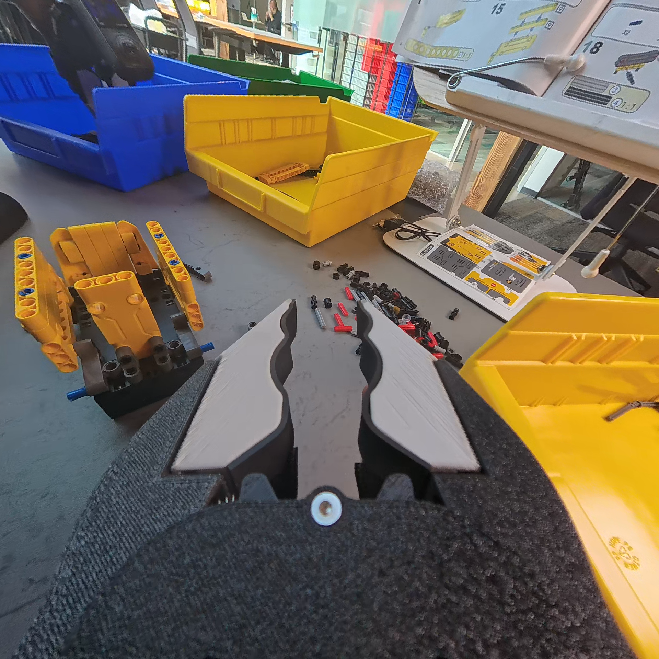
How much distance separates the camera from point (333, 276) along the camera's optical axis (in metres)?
0.295

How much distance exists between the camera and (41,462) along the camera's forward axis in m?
0.145

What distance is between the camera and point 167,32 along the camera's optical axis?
1.814 meters

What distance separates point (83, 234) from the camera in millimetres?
170

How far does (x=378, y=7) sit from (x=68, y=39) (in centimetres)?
539.8

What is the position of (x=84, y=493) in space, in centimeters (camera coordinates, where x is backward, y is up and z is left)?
(-13.9, -8.2, 12.4)

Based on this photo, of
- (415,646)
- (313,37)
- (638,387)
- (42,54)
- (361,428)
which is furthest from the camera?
(313,37)

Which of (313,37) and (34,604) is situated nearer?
(34,604)

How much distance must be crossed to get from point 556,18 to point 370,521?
0.358 meters

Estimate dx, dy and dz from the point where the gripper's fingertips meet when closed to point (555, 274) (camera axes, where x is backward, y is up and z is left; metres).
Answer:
(-0.238, 0.064, -0.319)

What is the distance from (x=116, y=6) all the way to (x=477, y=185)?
8.399 ft

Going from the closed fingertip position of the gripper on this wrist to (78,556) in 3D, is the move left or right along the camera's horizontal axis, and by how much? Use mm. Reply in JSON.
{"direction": "left", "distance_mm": 44}

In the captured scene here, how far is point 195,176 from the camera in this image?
1.351 ft

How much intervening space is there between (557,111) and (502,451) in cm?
28.3

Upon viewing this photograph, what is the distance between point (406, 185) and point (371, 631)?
20.18 inches

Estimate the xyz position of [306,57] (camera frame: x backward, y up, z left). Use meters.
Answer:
(-4.685, 4.615, 0.387)

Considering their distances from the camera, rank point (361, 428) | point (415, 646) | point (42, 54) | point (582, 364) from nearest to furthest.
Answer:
point (415, 646) < point (361, 428) < point (582, 364) < point (42, 54)

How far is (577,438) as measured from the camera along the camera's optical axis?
20.5 cm

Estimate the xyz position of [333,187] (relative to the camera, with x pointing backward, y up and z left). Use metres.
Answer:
(-0.287, 0.147, -0.004)

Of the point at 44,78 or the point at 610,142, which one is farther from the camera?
the point at 44,78

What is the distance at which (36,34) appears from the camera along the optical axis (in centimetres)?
175.5

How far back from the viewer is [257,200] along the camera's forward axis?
1.024 ft

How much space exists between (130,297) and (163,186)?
1.059 feet

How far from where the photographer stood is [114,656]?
36 mm

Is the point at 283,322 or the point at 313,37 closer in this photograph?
the point at 283,322

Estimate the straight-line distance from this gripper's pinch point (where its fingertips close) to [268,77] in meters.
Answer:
0.799

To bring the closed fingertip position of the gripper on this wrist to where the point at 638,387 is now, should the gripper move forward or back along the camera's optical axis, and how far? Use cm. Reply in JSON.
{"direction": "forward", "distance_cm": 6.8}
